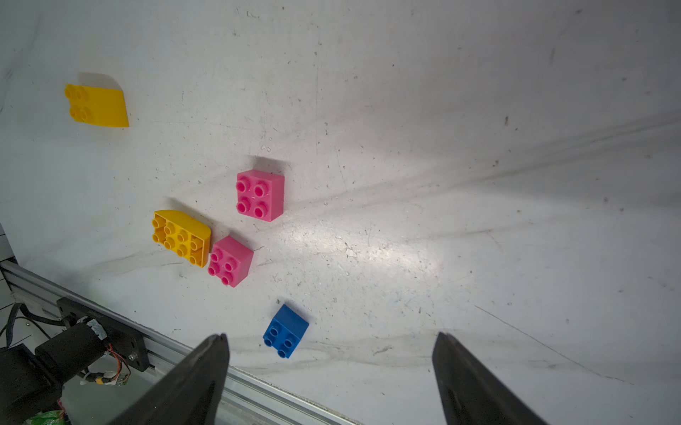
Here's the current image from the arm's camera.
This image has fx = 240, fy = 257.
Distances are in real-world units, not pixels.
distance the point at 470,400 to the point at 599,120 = 14.2 cm
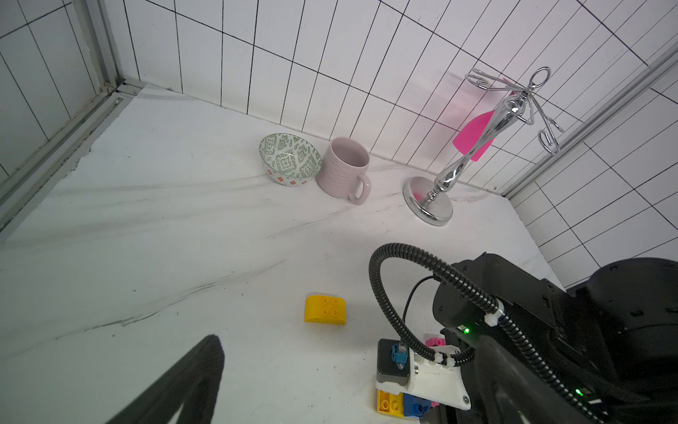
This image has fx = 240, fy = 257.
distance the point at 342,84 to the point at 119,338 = 54.9 cm
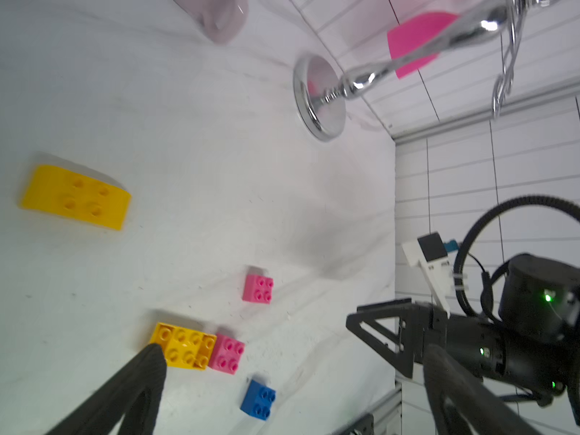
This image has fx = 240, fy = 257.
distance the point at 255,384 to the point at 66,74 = 35.1 cm
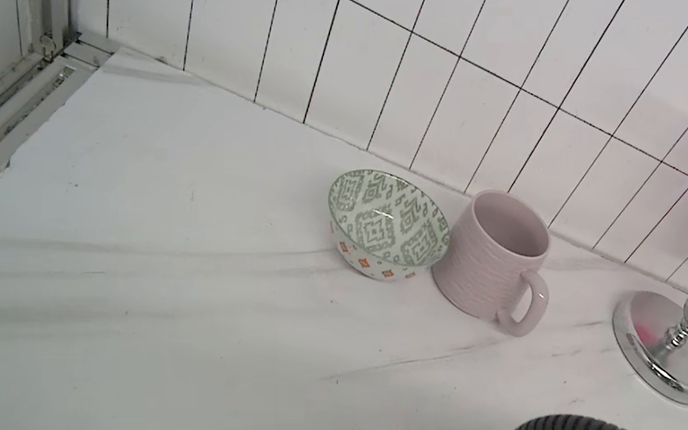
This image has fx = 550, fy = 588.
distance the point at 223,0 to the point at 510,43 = 29.6 cm
